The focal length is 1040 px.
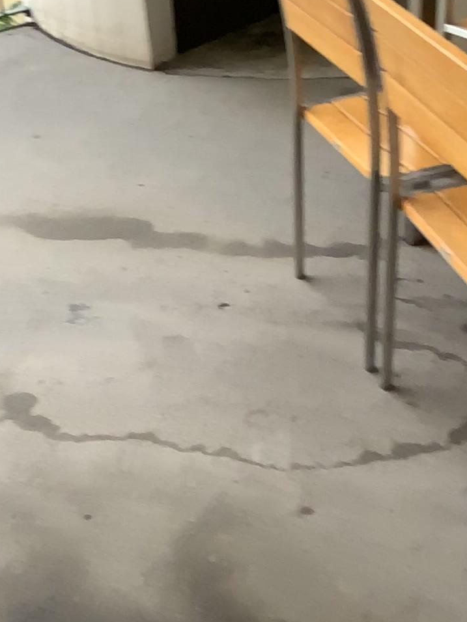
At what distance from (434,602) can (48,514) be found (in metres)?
0.72

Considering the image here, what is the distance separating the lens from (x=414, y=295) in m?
2.41

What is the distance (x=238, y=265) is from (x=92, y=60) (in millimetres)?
1745

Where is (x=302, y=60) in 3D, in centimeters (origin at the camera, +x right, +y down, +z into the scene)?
(16, -60, 247)

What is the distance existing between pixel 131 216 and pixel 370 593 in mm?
1503

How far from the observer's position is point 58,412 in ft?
7.17

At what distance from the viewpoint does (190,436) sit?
6.88ft

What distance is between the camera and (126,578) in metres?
1.79

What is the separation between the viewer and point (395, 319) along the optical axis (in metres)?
2.32

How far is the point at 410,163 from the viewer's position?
1916mm

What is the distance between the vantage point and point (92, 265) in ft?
8.89

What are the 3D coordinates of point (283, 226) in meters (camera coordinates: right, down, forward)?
(0.13, -0.23, 2.82)

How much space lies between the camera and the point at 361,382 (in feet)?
7.24

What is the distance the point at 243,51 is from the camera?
4.04 m

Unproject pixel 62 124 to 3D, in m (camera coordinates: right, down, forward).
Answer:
(-0.57, -0.63, 3.51)
